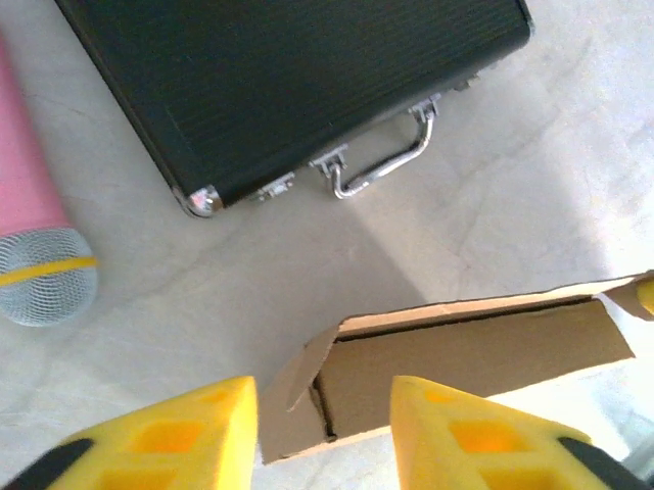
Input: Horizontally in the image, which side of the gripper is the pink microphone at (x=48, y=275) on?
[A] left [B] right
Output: [A] left
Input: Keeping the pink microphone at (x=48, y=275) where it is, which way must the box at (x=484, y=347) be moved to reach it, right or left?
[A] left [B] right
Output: [A] left
